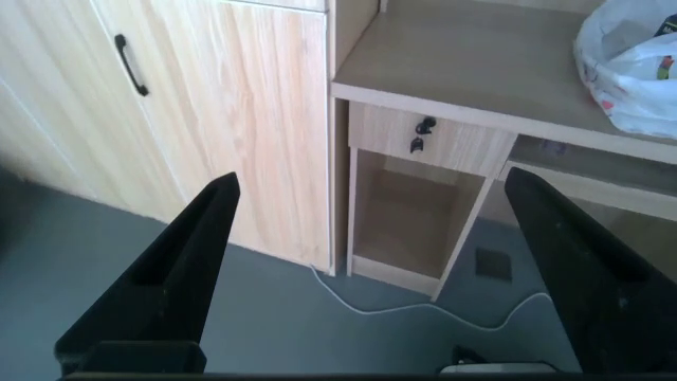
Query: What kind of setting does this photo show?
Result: It shows an indoor space with light wooden furniture standing on a grey floor.
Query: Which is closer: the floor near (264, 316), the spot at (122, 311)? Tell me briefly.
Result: Closer: the spot at (122, 311)
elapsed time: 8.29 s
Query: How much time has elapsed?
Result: The elapsed time is 8.29 seconds.
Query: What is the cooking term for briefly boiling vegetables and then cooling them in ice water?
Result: Blanching
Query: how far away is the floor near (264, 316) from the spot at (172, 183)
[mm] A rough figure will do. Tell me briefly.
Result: About 458 mm, straight-line.
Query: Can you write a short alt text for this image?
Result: Two black gripper fingers point toward a pale wooden desk and cabinet in a room with a grey floor.
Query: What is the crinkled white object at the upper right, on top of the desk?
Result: It is a white plastic bag.
